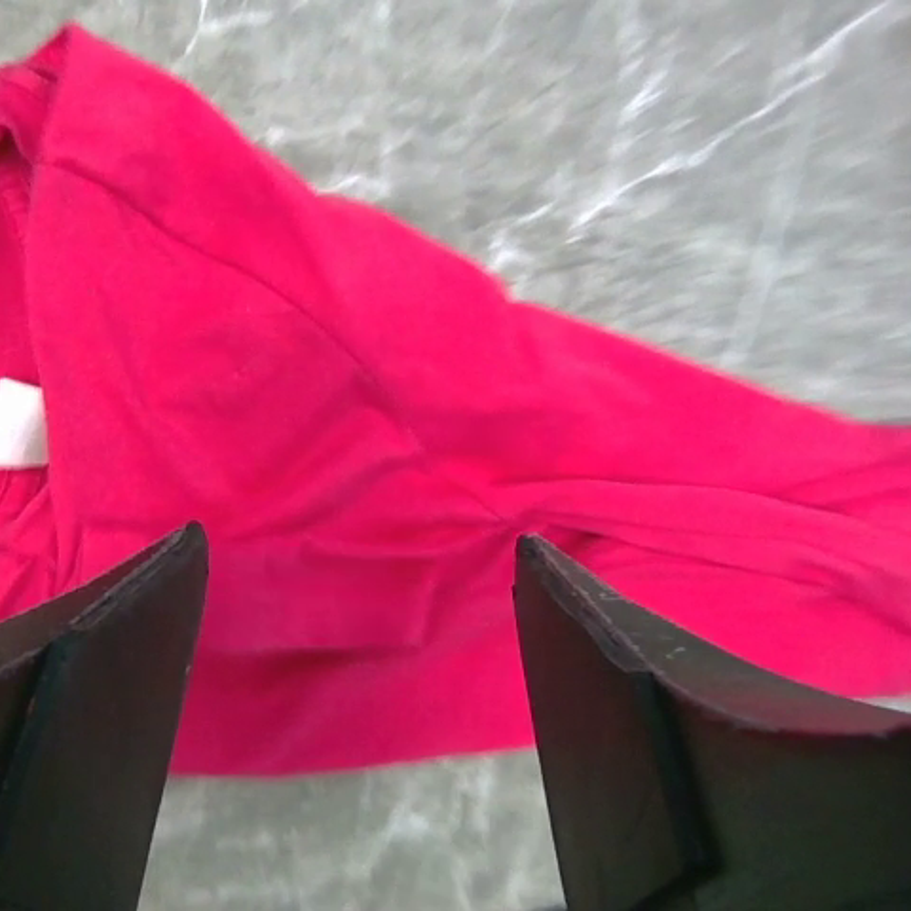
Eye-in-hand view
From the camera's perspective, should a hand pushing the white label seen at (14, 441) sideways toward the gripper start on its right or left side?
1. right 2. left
2. left
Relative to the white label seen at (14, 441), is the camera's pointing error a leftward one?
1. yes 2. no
2. no
